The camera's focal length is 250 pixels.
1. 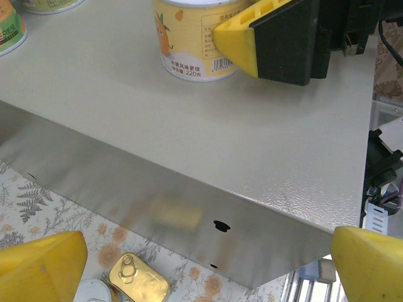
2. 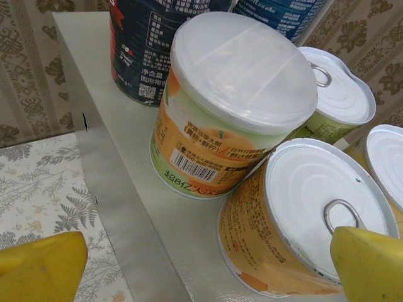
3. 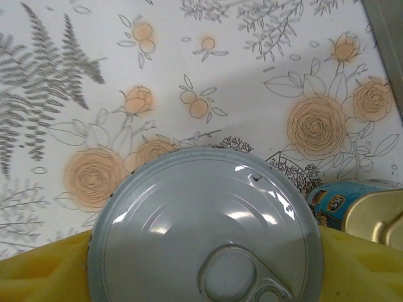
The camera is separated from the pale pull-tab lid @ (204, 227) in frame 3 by 79 mm.
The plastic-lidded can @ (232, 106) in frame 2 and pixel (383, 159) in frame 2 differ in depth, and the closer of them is the plastic-lidded can @ (232, 106) in frame 2.
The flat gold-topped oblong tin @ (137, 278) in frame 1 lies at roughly 389 mm from the camera.
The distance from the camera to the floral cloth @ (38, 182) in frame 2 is 465 mm.
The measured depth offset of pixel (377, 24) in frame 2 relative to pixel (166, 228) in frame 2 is 375 mm.
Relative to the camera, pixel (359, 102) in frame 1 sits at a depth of 186 mm.
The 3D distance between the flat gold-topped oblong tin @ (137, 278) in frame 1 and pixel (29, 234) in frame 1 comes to 255 mm.
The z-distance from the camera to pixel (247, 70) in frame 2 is 108 mm.
